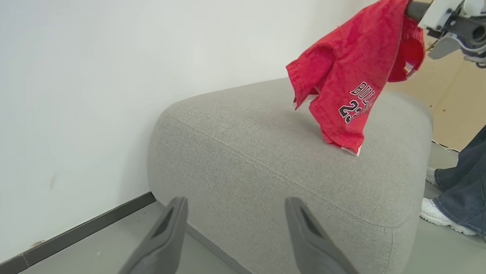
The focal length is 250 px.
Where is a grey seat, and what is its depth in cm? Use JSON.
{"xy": [272, 161], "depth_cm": 41.5}
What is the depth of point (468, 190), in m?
0.821
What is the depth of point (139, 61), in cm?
50.8
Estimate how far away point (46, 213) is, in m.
0.510
